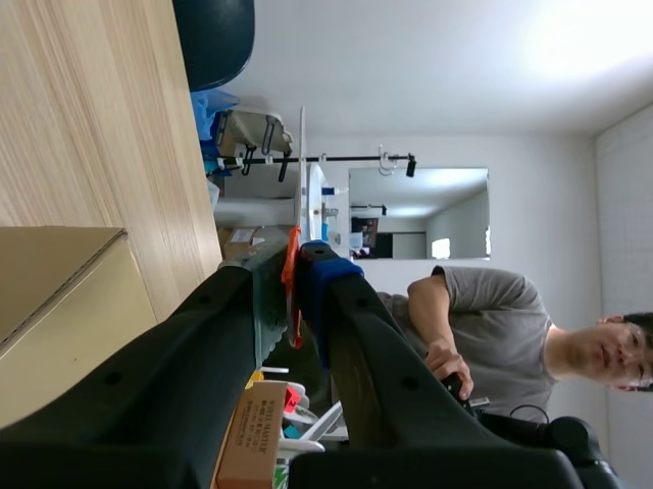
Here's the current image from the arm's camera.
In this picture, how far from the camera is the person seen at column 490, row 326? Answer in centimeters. 94.0 centimeters
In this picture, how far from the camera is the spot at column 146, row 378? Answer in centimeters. 6.3 centimeters
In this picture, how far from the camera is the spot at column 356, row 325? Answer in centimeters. 8.2 centimeters
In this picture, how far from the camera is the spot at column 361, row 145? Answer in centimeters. 255.2 centimeters
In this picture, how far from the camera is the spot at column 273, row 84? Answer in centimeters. 186.1 centimeters
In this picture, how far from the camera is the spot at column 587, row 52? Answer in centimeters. 157.6 centimeters
